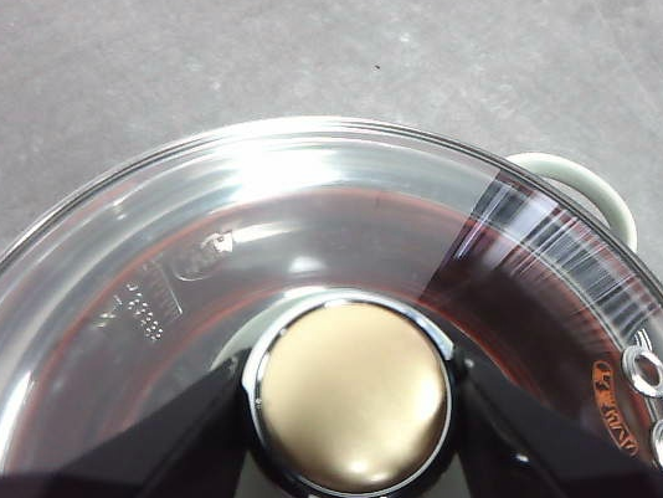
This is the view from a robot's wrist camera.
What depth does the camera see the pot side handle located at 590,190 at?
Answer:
It's about 9.5in away.
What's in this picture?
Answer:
A close view from above of a pot with a clear glass lid and a round gold-topped knob, on a grey surface.
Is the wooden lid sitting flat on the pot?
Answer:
The lid is clear glass, not wooden.
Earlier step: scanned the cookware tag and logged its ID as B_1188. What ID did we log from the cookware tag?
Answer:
B_1188
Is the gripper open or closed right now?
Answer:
I can't clearly make out the gripper's jaws in this view, so I can't say.
